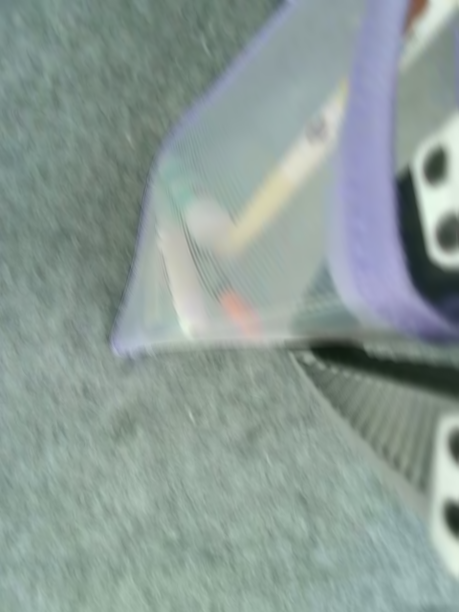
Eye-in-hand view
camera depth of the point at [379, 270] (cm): 9.1
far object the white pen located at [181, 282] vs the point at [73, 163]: point at [73, 163]
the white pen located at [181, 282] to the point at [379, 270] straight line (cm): 15.5
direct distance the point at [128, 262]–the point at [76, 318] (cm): 4.8
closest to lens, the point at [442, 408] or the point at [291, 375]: point at [442, 408]
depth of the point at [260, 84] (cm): 26.1
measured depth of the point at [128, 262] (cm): 27.3
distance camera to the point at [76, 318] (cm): 26.9
